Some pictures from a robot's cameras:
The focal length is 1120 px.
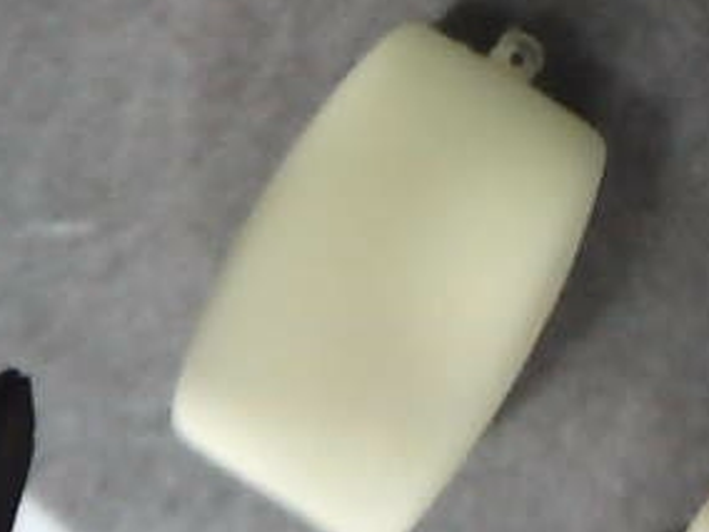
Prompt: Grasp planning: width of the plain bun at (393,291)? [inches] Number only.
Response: 1.4

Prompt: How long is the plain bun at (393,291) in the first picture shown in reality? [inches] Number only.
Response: 2.7

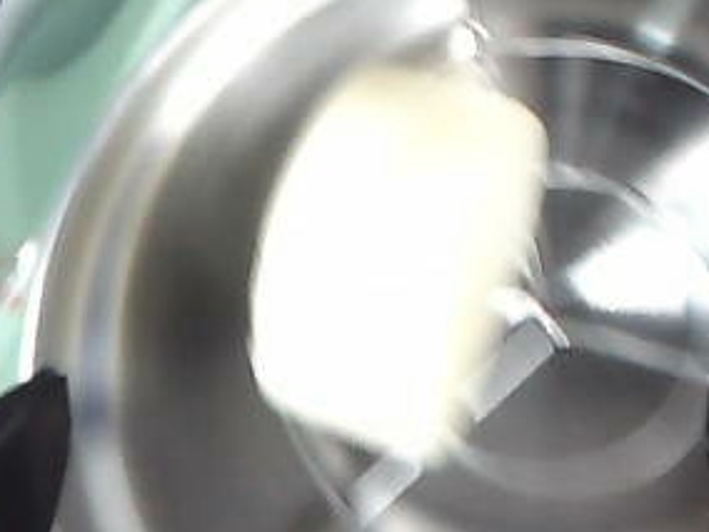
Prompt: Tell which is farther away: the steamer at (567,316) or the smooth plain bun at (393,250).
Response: steamer

